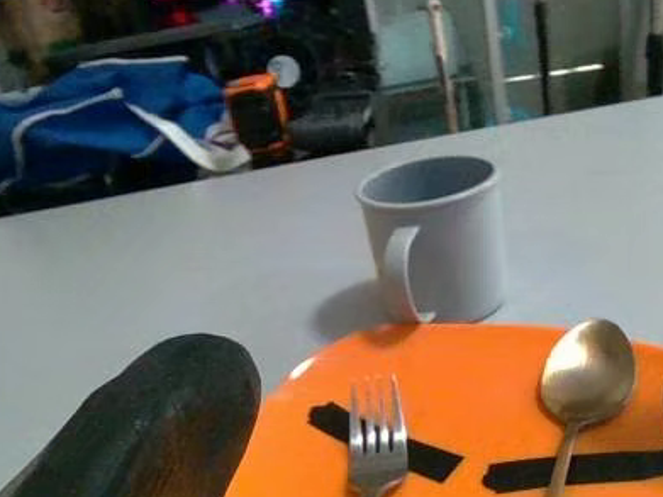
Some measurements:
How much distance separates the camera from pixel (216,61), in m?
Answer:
Around 1.111 meters
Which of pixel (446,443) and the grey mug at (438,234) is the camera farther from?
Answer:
The grey mug at (438,234)
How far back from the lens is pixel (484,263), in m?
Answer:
Around 0.389 meters
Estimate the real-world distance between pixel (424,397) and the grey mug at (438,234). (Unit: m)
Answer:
Around 0.094 meters
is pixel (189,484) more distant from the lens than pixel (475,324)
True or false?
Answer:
False
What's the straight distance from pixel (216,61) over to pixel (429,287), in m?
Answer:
Around 0.823 meters
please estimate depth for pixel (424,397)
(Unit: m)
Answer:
Around 0.323 meters
